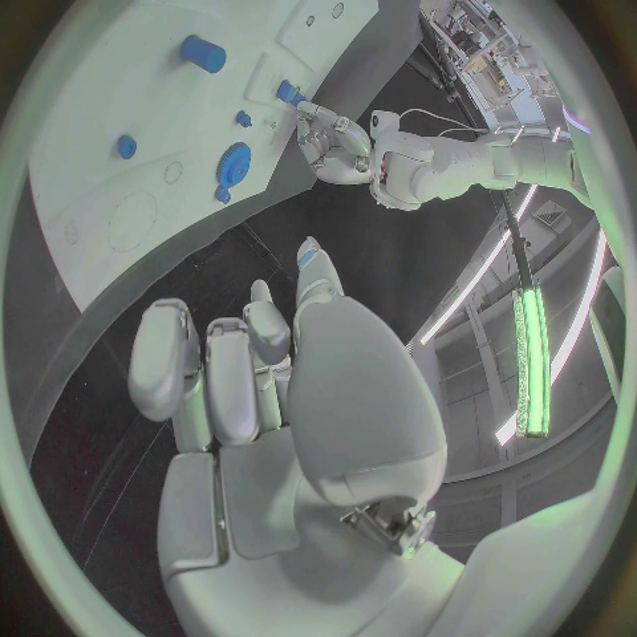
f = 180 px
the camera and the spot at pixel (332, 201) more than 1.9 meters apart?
no
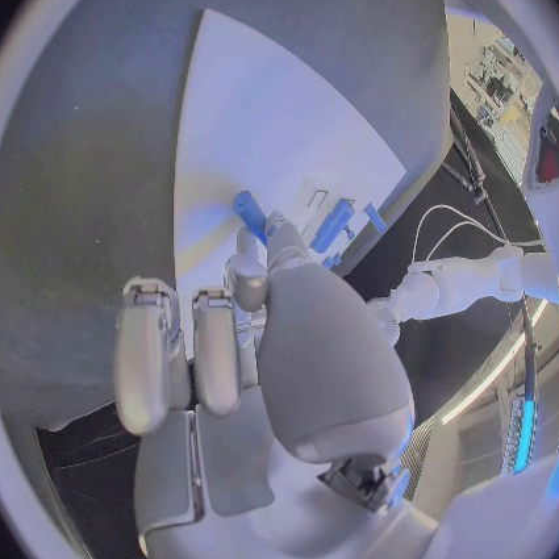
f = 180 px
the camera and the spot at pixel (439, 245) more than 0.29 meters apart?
yes
